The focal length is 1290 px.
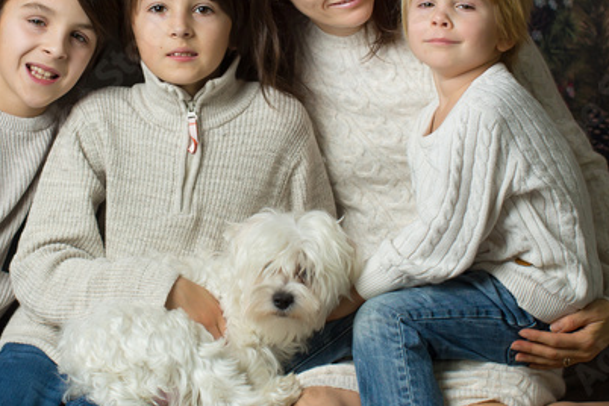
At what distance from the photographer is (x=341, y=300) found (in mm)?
2146

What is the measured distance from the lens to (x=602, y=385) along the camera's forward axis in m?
2.83

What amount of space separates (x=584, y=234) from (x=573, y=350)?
196mm

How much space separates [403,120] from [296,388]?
503 mm

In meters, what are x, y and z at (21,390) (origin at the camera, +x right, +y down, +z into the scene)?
(-0.45, 0.30, 2.08)

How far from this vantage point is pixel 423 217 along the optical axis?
203 cm

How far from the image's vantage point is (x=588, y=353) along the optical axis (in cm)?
221

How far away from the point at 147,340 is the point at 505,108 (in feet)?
2.17

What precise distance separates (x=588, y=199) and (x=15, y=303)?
3.37ft

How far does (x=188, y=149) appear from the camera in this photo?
219 cm

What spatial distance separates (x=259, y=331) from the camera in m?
2.07

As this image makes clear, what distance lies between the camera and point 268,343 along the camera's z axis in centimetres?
210

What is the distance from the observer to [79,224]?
2.17 m

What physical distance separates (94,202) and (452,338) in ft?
2.12

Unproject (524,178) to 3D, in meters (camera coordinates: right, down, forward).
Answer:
(0.34, -0.04, 2.03)

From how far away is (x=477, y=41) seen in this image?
207cm

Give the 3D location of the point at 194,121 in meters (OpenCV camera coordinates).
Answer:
(-0.19, -0.14, 2.19)

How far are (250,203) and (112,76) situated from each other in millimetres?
390
